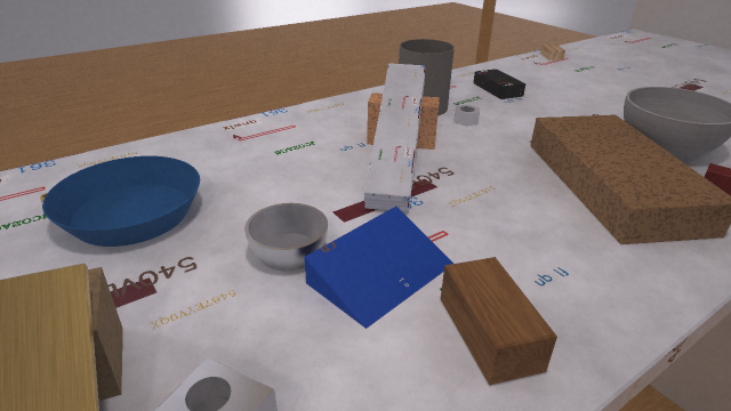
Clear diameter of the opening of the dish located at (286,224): 0.063 meters
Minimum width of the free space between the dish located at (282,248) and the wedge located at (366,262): 0.007 meters
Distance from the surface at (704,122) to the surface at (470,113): 0.287 meters
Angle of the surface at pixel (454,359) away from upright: 90°
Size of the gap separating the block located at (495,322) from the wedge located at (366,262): 0.019 meters
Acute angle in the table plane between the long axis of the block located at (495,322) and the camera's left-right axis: 75°
